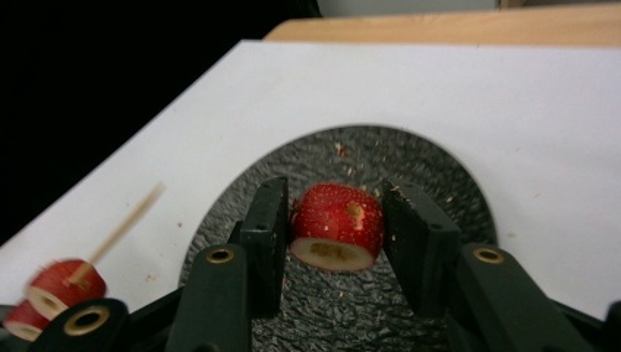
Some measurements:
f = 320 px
Query: I'm about to grab the strawberry slice at (337,216). How wide is it?
Result: 2.6 cm
Query: Camera-to-strawberry slice at (337,216) range?
Result: 8.6 cm
Query: How far back from the lens is the thin wooden skewer?
Result: 36.1 cm
